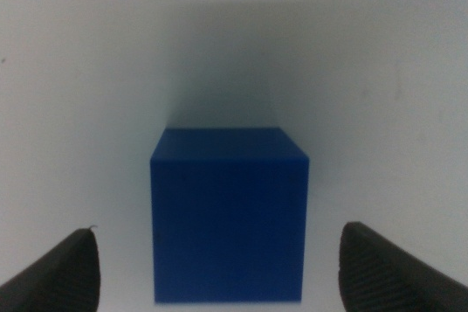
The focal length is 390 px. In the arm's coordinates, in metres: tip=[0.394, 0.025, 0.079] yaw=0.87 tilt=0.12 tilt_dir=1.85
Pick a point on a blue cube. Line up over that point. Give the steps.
Blue cube: pixel (229, 172)
Spot straight below the gripper: (211, 223)
Error right in the picture ≈ 0.007 m
Error up in the picture ≈ 0.019 m
Picture right, in the arm's axes = (cos(yaw), sin(yaw)) = (cos(0.87), sin(0.87)) = (0.645, 0.764)
Picture up, in the arm's axes = (-sin(yaw), cos(yaw)) = (-0.764, 0.645)
Move = error right · picture right + error up · picture up = 0.007 · (0.645, 0.764) + 0.019 · (-0.764, 0.645) = (-0.010, 0.018) m
Target = tip + move = (0.394, 0.025) + (-0.010, 0.018) = (0.384, 0.043) m
Distance to move = √((-0.010)² + 0.018²) = 0.021 m
Already lined up (within 0.02 m)? 0.021 ≥ 0.02, so no
